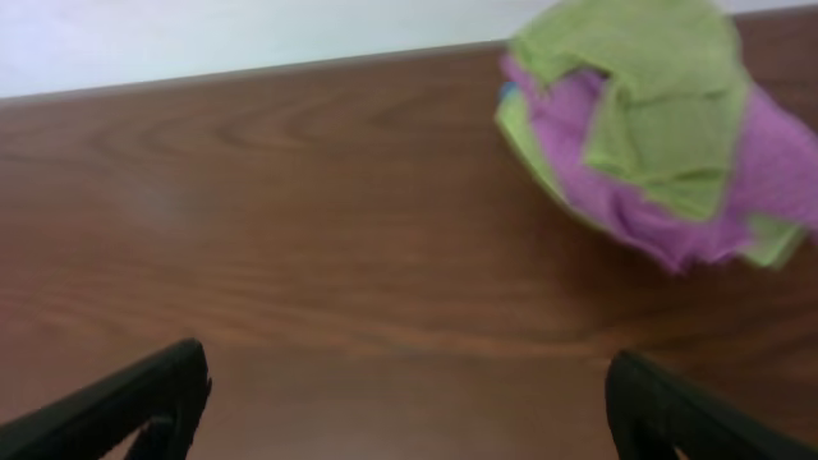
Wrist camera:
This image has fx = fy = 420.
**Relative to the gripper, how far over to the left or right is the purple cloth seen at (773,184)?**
It comes to 238 mm to the right.

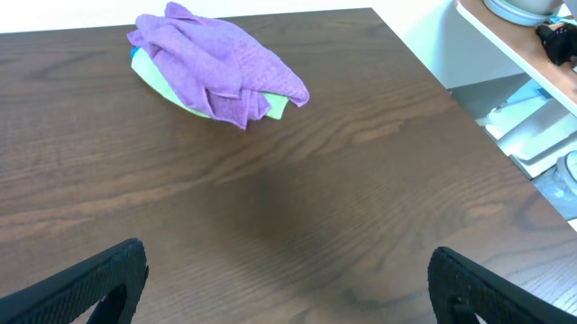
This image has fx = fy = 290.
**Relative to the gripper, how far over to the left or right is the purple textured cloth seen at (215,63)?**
It comes to 92 mm to the left.

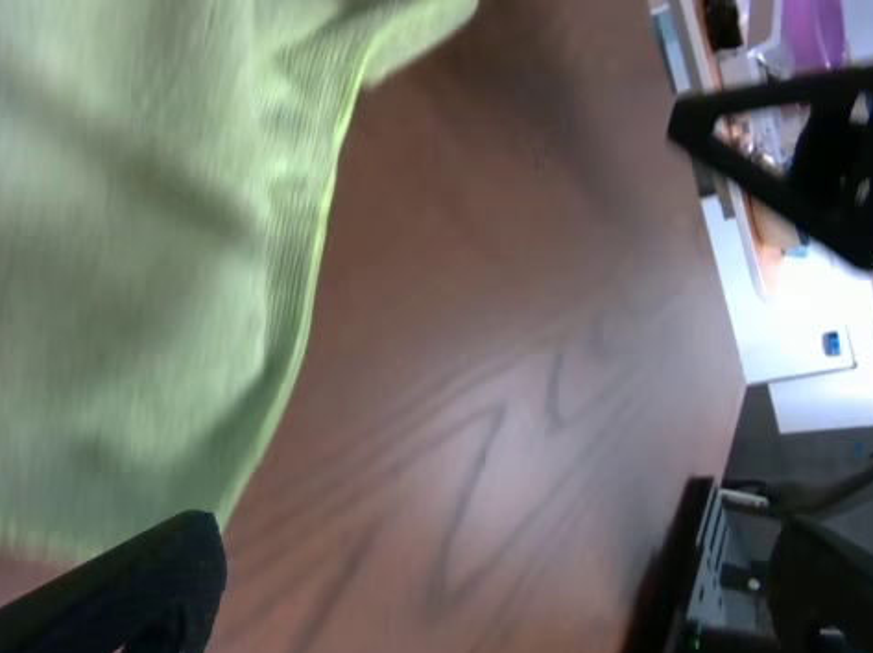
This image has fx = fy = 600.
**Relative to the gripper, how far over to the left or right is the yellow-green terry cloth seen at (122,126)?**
It comes to 99 mm to the left.

